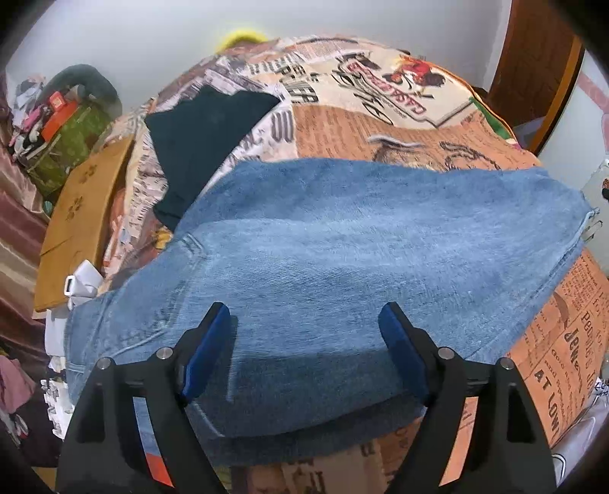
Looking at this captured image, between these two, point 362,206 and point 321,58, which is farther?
point 321,58

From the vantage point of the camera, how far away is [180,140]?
14.48 inches

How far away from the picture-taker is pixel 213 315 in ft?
0.310

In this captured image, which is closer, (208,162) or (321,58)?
(208,162)

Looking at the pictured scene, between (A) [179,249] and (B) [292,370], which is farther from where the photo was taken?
(A) [179,249]

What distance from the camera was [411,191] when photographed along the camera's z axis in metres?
0.213

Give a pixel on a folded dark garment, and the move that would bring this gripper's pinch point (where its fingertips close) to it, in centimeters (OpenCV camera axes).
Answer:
[206, 129], offset (-18.6, -25.1, 24.2)

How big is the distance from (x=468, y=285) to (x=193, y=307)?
183mm

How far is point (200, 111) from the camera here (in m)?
0.394

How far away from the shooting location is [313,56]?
1.559 ft

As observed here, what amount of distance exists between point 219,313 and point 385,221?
14.4cm

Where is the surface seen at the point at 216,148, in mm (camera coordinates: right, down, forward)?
(-137, -147, 318)

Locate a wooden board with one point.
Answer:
(84,217)

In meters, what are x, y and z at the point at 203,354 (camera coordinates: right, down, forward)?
(-0.038, 0.041, 0.075)

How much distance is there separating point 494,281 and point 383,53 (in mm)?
642

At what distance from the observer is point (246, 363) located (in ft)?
0.358

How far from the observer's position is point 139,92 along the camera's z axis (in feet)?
3.115

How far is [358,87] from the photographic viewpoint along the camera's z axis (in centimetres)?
40.2

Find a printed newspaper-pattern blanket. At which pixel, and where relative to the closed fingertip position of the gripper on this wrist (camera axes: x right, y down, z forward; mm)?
[381,125], offset (119, -222, 190)

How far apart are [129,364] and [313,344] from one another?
0.289 feet
